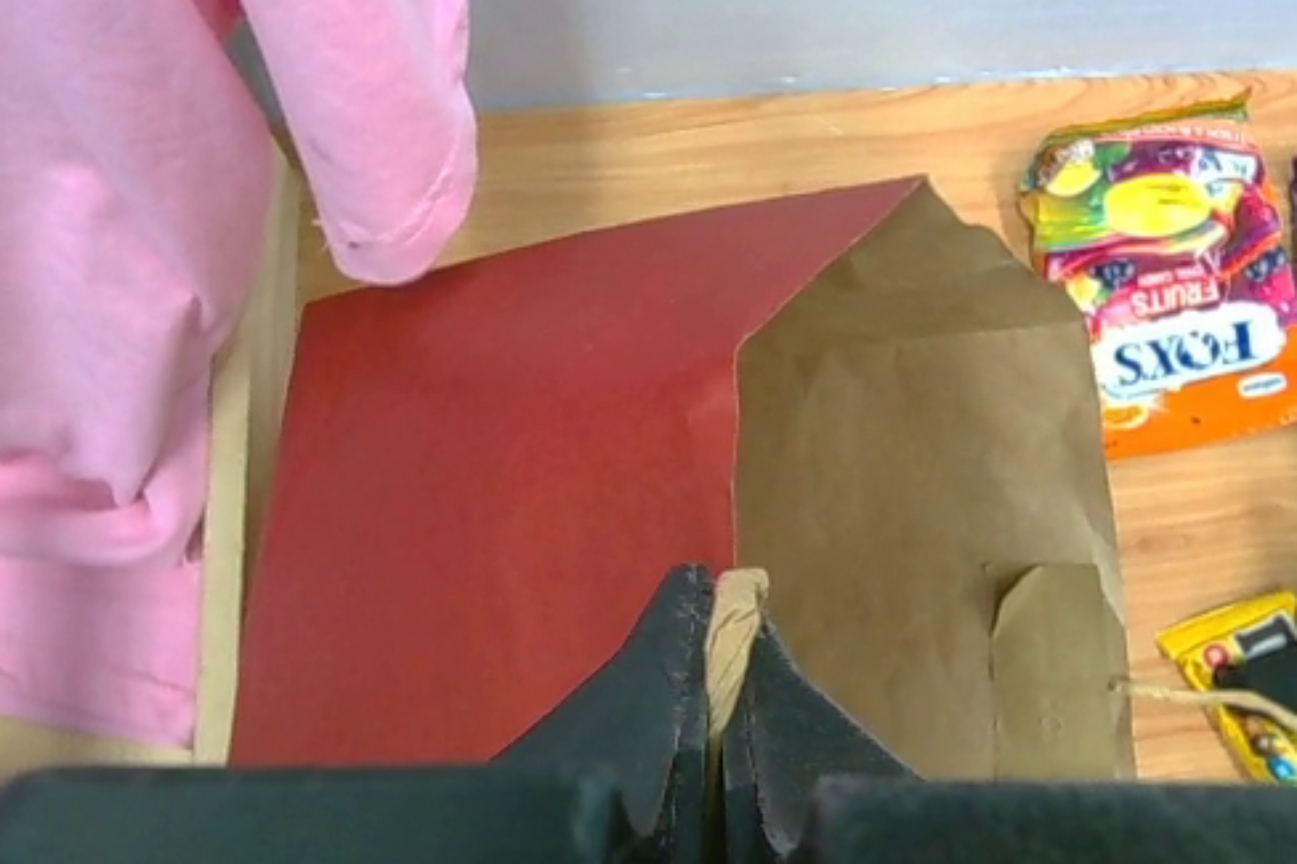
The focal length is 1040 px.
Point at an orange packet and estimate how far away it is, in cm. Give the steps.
Pixel: (1154, 219)
Opposite edges: (1119, 120), (1221, 436)
Apparent size = sqrt((1221 - 1119)^2 + (436 - 120)^2) = 332 px
True size: about 16.5 cm
Distance = focal length * true size / apparent size = 1040 * 16.5 / 332 = 51.7 cm
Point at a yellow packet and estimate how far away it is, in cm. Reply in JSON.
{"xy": [1261, 626], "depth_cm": 48.1}
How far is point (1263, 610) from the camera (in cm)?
48.4
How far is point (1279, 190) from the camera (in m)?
0.56
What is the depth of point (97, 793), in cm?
3.4
